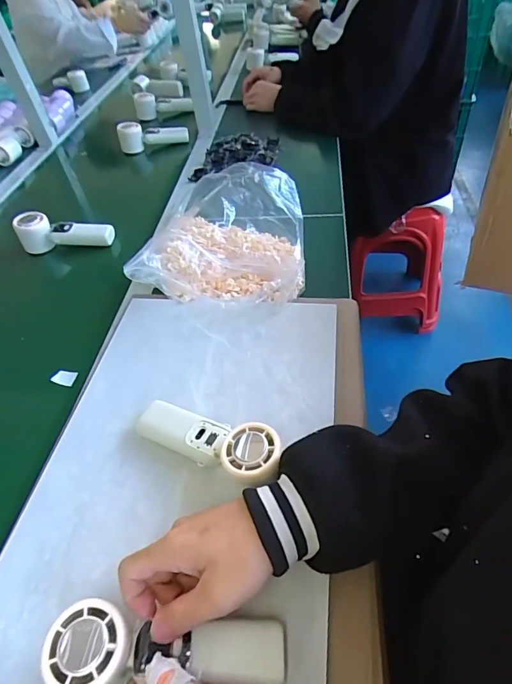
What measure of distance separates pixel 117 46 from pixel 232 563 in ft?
6.620

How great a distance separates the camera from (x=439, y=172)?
119.1 cm

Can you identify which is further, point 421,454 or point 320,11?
point 320,11

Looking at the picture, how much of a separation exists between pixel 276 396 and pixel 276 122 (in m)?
0.849

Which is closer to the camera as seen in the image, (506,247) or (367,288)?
(506,247)

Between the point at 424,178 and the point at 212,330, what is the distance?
3.170ft

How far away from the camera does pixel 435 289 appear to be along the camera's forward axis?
1356 mm

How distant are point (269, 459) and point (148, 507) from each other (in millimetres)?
137

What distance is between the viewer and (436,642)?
0.273 metres

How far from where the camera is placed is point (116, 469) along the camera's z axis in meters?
0.422

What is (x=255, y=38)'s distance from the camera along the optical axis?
151.1 centimetres

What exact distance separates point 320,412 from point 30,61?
6.901 ft

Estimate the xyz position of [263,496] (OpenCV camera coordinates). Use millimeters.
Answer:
(6, 122, 323)

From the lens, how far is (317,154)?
2.971ft

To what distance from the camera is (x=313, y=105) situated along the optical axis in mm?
1008

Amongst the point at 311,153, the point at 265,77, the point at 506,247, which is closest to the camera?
the point at 506,247

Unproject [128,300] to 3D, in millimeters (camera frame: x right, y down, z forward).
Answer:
(-190, -61, 610)

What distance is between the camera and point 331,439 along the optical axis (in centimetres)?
33.2

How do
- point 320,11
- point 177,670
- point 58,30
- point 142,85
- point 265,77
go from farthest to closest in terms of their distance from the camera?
point 58,30
point 320,11
point 142,85
point 265,77
point 177,670

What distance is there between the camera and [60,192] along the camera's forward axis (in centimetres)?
121.8

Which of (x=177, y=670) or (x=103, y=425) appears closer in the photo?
(x=177, y=670)

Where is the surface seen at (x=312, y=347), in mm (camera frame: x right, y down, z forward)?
(70, 7, 508)

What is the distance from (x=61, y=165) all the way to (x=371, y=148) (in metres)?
0.850
